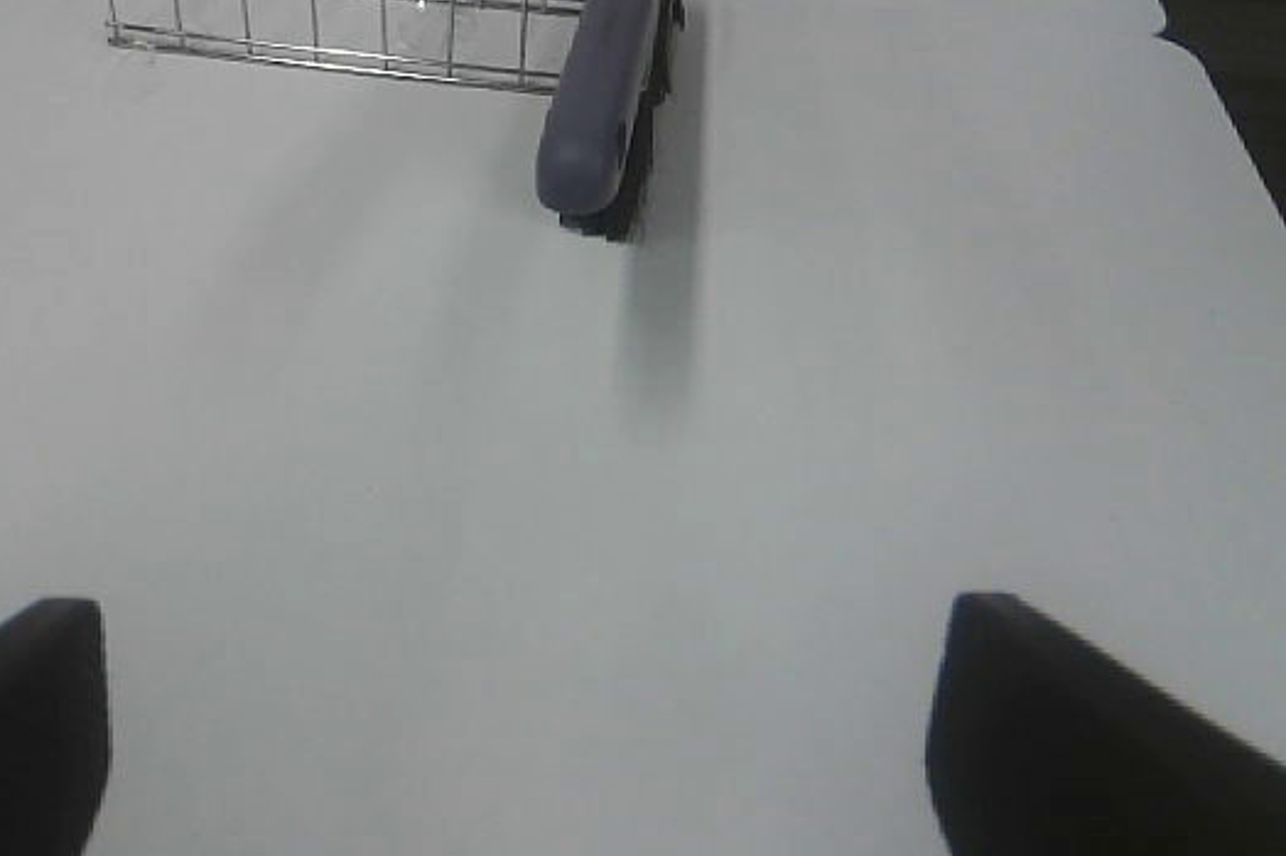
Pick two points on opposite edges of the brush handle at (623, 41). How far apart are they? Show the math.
Physical size: about 3.0 cm
Endpoints: (578, 30), (655, 49)
Size in pixels = sqrt((655 - 578)^2 + (49 - 30)^2) = 79 px
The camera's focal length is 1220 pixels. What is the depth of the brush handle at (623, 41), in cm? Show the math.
Distance from the camera = focal length * physical size / size in pixels = 1220 * 3.0 / 79 = 46.3 cm
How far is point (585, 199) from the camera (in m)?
0.405
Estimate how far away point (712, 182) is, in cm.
59.9
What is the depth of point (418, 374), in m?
0.498
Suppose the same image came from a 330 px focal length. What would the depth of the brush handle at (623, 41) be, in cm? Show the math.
Distance from the camera = focal length * physical size / size in pixels = 330 * 3.0 / 79 = 12.5 cm
